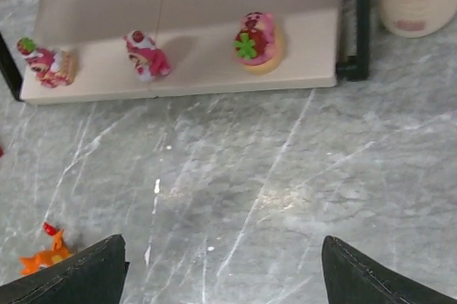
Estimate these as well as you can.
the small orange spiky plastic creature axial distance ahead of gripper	6.1 inches
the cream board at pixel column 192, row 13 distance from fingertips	15.9 inches
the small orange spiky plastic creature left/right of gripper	left
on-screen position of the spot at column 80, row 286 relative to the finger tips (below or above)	below
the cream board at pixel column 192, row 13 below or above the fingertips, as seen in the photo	above
